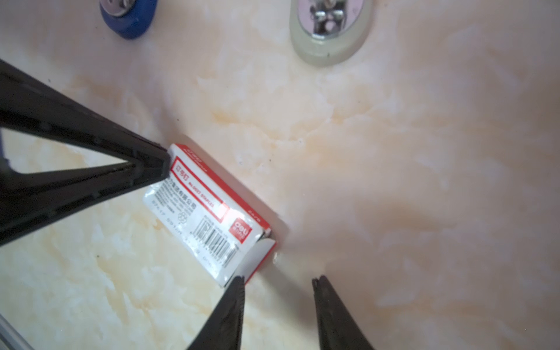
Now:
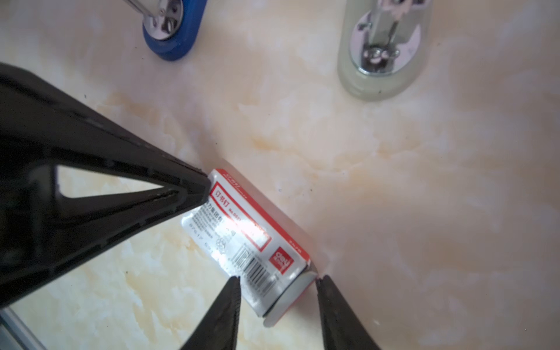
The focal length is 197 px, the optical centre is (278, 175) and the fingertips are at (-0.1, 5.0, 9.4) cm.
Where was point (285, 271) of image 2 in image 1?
[244, 240]
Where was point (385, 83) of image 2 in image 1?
[332, 46]
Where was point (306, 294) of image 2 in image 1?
[266, 261]
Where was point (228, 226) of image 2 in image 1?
[188, 199]
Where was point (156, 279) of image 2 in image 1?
[126, 261]
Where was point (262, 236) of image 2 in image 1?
[222, 207]
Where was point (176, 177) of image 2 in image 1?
[129, 148]
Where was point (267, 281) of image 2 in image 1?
[228, 251]
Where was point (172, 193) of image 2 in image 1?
[129, 167]
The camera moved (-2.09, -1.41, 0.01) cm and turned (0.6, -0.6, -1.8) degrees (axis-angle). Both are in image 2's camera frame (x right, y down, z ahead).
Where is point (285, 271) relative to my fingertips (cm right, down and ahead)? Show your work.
Same point in image 1: (244, 240)
Lens distortion: small
Without the rotation = (244, 240) rotated by (-0.6, 0.6, 1.8) degrees = (244, 241)
Shift in x = 244 − 285 = -41 px
Pixels from centre = 244 − 278 = -34 px
Depth = (focal length × move right − pixels from centre × move ahead) / shift = (197 × (-2.09) − (-34) × 0.01) / (-41) = (-411.73 − (-0.34)) / (-41) = -411.39 / (-41) = 10.0 cm
Right of the camera ≈ 0.3 cm
Down from the camera ≈ 4.6 cm
Offset = (right, down, depth) − fingertips = (0.3, 4.6, 10.0) − (-0.1, 5.0, 9.4) = (0.4, -0.4, 0.6) cm
If I closed now, would that point be between the fingertips? maybe
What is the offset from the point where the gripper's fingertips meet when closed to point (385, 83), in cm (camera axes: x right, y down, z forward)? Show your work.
Same point in image 1: (332, 46)
Lens distortion: small
Without the rotation = (332, 46) rotated by (-0.6, 0.6, 1.8) degrees = (338, 50)
Shift in x = 338 − 385 = -47 px
Pixels from centre = 338 − 278 = 60 px
Depth = (focal length × move right − pixels from centre × move ahead) / shift = (197 × (-2.09) − 60 × 0.01) / (-47) = (-411.73 − 0.6) / (-47) = -412.33 / (-47) = 8.8 cm
Right of the camera ≈ 4.8 cm
Down from the camera ≈ -3.8 cm
Offset = (right, down, depth) − fingertips = (4.8, -3.8, 8.8) − (-0.1, 5.0, 9.4) = (4.9, -8.8, -0.6) cm
If I closed now, would that point be between the fingertips? no
